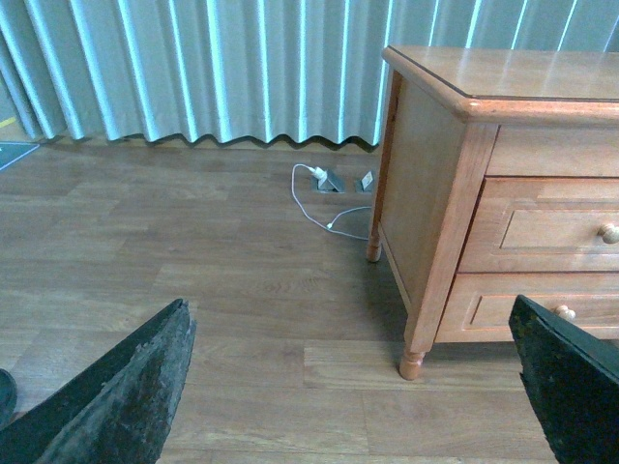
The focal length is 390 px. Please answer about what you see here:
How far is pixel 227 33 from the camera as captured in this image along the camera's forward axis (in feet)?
4.771

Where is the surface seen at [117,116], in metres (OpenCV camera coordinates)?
(-0.822, -0.521, 1.644)

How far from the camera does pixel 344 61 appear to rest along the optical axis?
150.4 cm

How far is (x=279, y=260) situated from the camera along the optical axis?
102.0 centimetres

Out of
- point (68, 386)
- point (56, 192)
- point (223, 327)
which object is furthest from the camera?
point (56, 192)

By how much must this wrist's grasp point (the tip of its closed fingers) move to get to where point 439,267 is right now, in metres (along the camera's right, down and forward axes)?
(0.173, 0.023, 0.438)

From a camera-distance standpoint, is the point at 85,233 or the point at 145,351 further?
the point at 85,233

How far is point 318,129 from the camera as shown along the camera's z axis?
5.664 feet

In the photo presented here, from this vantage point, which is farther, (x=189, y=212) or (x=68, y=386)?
(x=189, y=212)

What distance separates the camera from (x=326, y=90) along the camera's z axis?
1618mm

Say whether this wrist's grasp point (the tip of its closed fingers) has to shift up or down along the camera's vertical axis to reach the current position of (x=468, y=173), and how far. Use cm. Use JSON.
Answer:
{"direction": "up", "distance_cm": 9.5}

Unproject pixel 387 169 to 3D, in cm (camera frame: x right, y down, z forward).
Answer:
(17.0, -14.8, 83.6)

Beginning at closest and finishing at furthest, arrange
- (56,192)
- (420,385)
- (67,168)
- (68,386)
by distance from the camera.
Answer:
1. (68,386)
2. (420,385)
3. (56,192)
4. (67,168)

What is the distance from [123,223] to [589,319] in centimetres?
116.6

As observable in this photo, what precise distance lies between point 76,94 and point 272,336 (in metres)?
1.420

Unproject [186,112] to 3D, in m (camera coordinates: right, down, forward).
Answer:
(-0.514, -0.524, 1.607)

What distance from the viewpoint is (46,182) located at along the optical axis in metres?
1.399

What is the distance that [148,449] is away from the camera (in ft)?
0.258

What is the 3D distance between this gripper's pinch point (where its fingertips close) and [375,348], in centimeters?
71.4

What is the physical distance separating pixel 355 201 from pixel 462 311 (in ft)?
2.497

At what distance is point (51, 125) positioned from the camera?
1654mm

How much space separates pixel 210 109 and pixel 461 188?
139.7 centimetres

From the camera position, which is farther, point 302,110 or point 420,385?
point 302,110

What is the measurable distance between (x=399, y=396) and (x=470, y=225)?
34.9 centimetres

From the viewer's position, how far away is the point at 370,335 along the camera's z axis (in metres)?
0.802

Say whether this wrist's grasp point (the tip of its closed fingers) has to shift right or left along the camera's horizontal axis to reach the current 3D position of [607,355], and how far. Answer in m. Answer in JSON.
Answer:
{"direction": "right", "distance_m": 0.048}

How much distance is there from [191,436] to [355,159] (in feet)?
4.175
